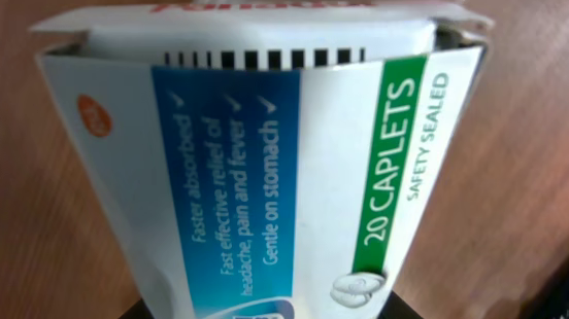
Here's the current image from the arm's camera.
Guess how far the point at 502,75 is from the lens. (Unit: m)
0.295

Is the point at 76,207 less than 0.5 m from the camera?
Yep

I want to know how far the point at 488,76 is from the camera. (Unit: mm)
295

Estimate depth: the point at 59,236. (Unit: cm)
34.9

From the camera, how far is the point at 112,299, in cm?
37.1

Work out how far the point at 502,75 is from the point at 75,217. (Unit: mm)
433

